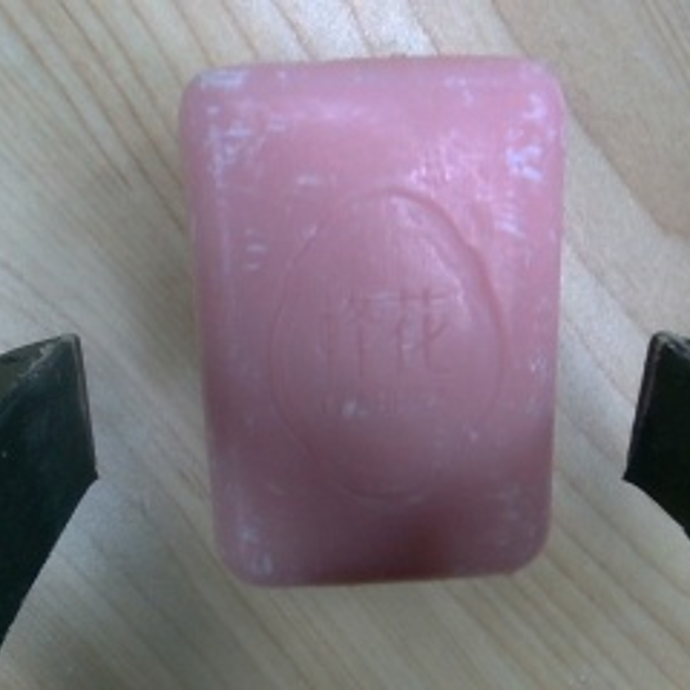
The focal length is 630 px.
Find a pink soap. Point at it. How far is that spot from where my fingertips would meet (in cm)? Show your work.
Where the fingertips would meet: at (376, 381), depth: about 11.2 cm
Pink soap: at (378, 314), depth: about 8.1 cm
Forward = object depth - fingertip depth = 8.1 - 11.2 = -3.1 cm
Right of the fingertips: about -0.2 cm
Down from the fingertips: about -1.0 cm
Straight-line distance = sqrt(forward^2 + right^2 + down^2) = sqrt((-3.1)^2 + (-0.2)^2 + (-1.0)^2) = 3.3 cm
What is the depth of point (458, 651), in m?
0.12
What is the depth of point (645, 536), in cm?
12.4
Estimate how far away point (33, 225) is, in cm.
10.8
